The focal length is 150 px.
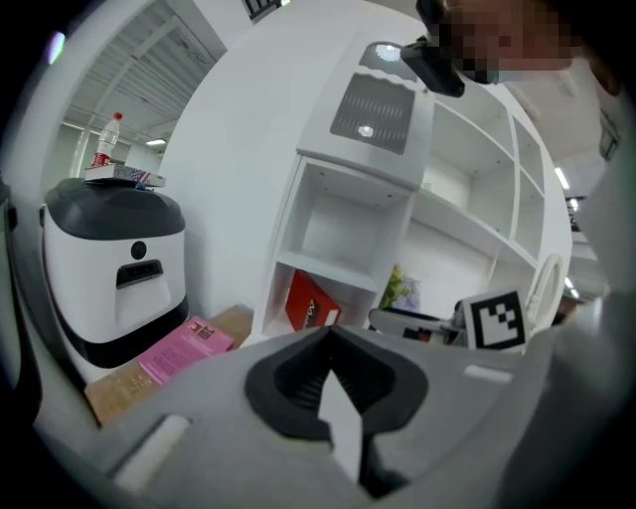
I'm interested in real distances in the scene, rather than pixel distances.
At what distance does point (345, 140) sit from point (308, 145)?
8.4 centimetres

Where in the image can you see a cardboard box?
[123, 389]

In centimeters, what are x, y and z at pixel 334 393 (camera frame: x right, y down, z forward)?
(3.2, 32.5, 27.4)

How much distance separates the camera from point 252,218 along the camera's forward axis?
59.4 centimetres

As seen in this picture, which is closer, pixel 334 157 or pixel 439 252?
pixel 334 157

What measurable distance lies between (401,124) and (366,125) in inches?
3.62

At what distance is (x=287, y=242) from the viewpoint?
39.3cm

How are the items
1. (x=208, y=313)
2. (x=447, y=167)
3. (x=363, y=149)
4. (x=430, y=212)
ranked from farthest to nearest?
(x=208, y=313), (x=447, y=167), (x=430, y=212), (x=363, y=149)

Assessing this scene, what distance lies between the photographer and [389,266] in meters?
0.335

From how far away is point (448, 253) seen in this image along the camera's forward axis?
0.537 meters

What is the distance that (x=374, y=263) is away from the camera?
450mm

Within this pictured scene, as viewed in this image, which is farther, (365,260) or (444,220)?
(365,260)

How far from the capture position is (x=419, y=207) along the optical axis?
0.385 meters

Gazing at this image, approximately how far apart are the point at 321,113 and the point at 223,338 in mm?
682

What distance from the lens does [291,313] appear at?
490mm

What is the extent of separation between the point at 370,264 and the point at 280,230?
0.315m

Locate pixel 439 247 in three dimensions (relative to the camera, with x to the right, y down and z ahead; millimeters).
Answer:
(504, -28, 539)

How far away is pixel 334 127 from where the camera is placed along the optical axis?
28.8cm
